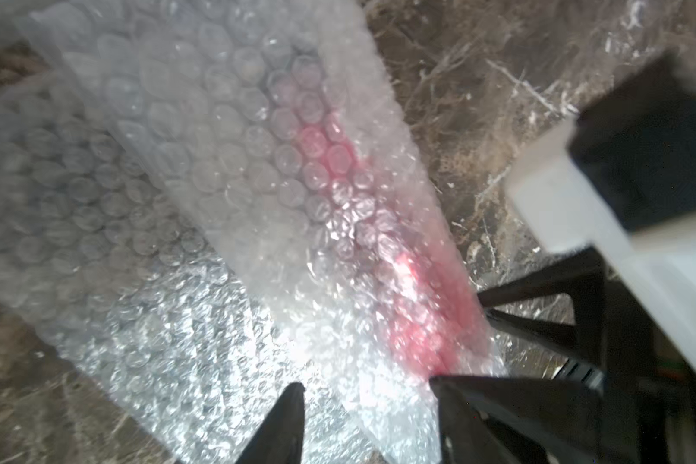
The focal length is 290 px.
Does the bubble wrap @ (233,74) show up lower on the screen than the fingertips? no
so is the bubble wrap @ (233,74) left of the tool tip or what yes
